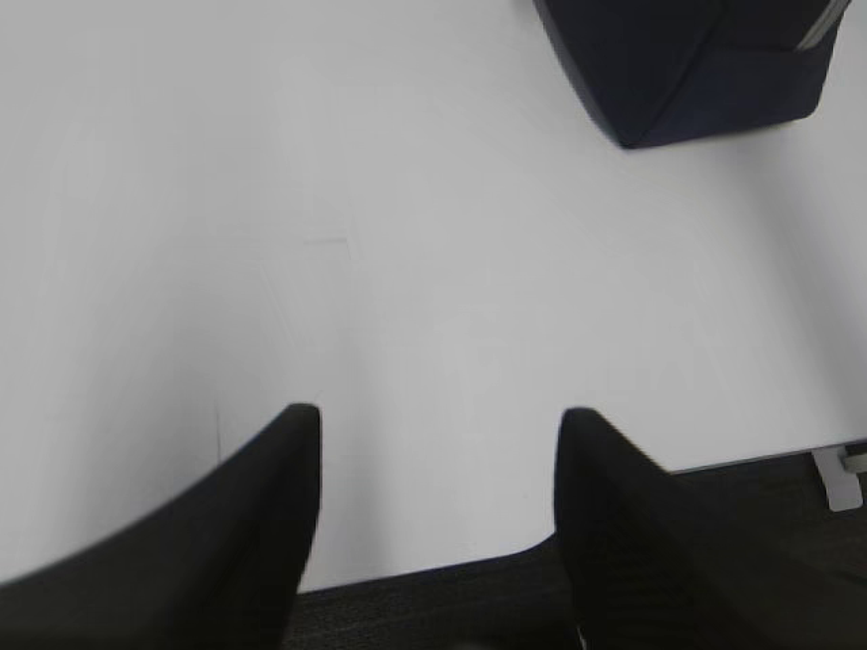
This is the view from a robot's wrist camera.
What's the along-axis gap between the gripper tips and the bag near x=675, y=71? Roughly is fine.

13 inches.

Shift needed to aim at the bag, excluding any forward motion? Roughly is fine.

The move is 5 inches to the right and 2 inches up.

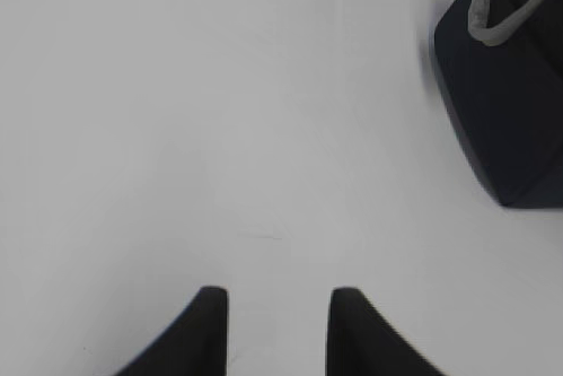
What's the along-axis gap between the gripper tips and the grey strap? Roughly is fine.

15 inches.

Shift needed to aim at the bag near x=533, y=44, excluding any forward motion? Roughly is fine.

The move is 8 inches to the right and 1 inch up.

